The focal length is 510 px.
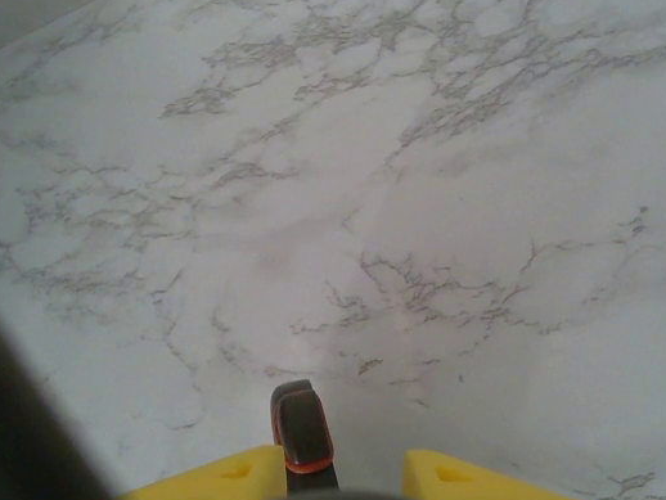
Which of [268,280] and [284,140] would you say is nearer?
[268,280]

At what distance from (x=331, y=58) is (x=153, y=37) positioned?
7.02 inches

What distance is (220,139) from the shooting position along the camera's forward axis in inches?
14.45

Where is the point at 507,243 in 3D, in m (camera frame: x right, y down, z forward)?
(0.091, -0.003, 0.264)

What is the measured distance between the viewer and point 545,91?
28.5 centimetres

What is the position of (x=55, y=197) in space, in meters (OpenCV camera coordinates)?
(-0.226, -0.043, 0.416)

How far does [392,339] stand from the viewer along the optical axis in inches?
10.58

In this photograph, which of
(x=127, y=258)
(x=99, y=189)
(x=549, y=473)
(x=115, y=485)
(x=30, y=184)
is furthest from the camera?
(x=30, y=184)

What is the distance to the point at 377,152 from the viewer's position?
0.313m

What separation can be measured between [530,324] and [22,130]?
461 mm

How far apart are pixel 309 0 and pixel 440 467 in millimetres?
375

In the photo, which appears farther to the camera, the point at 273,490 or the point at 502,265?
the point at 502,265

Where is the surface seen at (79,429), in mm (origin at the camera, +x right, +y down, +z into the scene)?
(-163, 115, 319)

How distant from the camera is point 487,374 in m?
0.245

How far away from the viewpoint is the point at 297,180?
0.329 metres

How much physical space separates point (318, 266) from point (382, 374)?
76mm

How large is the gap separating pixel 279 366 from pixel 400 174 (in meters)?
0.133

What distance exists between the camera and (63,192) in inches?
16.29

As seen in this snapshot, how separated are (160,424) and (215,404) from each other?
4.0 centimetres

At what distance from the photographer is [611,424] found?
218 mm

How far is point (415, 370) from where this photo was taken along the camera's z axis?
25.8 centimetres

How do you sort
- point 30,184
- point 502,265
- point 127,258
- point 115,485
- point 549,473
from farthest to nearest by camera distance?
point 30,184
point 127,258
point 115,485
point 502,265
point 549,473

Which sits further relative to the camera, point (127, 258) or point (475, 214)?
point (127, 258)
